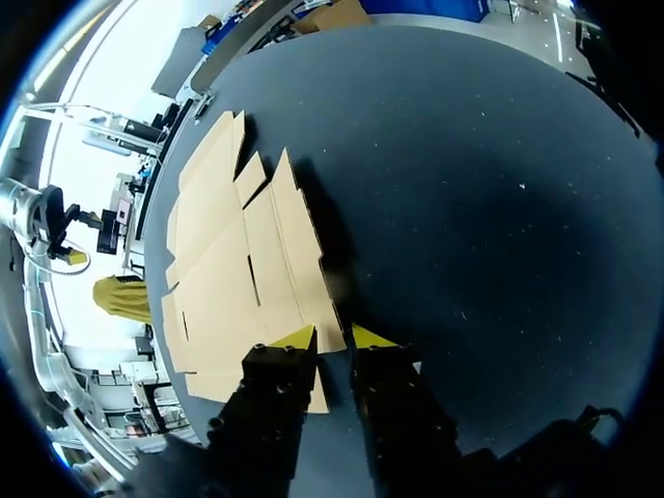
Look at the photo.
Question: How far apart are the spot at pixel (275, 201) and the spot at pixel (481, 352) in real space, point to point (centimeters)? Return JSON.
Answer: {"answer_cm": 16.7}

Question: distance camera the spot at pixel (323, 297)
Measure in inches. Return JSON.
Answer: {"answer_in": 4.9}

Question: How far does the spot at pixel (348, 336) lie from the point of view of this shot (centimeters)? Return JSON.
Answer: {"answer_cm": 11.6}

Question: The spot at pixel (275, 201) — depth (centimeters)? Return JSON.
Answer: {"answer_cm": 16.1}

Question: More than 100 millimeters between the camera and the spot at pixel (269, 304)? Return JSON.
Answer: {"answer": true}

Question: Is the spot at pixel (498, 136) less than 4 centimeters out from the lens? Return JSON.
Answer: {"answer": false}

